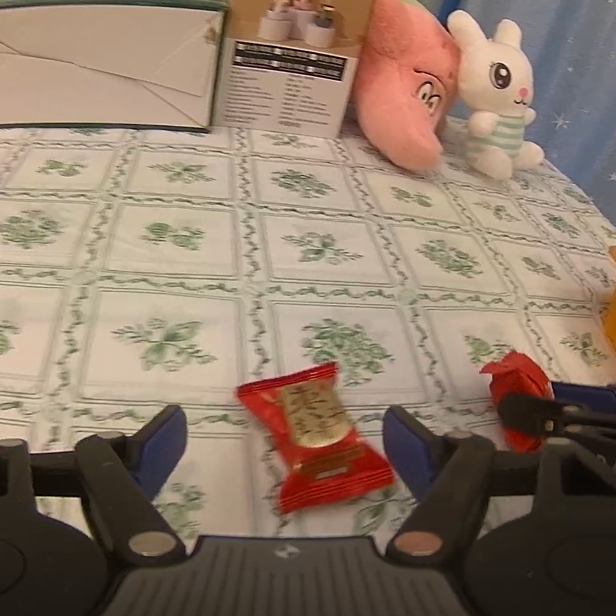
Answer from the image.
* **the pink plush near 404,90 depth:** 41 centimeters.
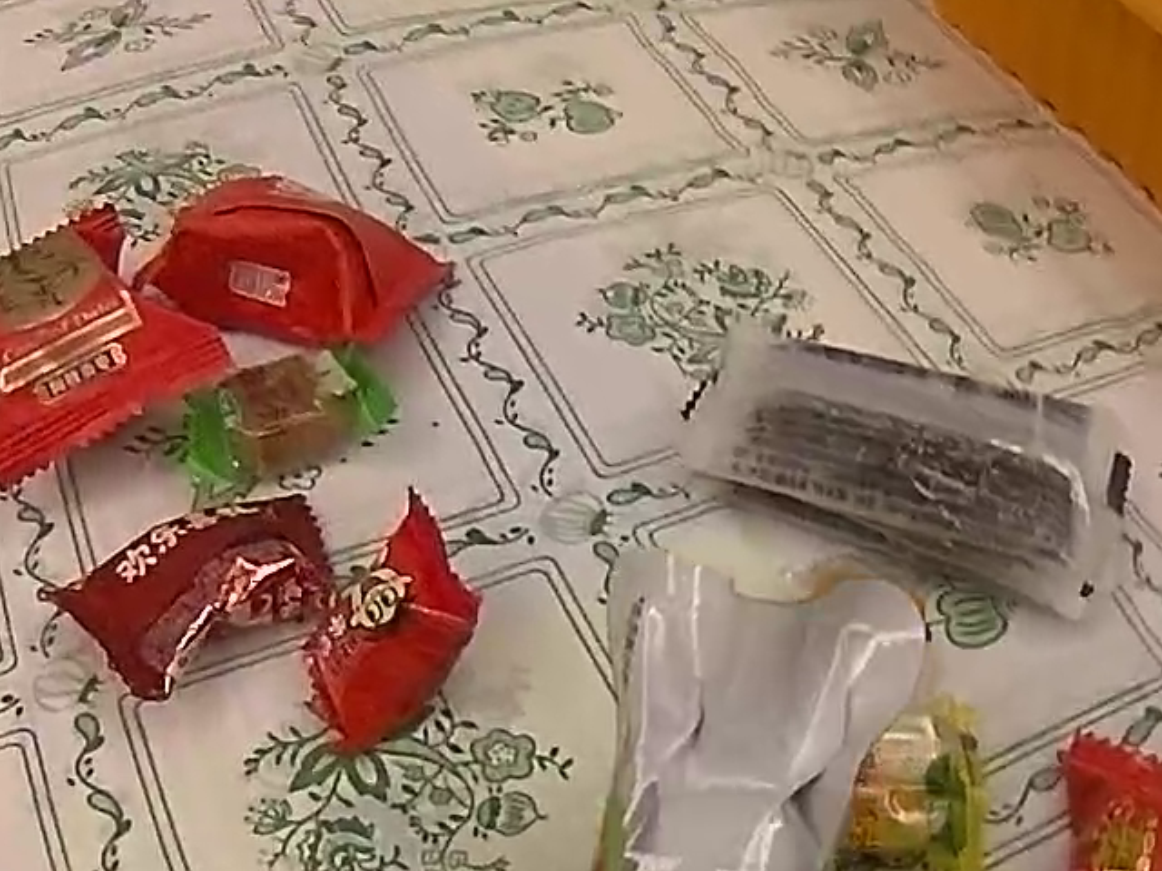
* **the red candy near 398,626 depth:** 21 centimeters.
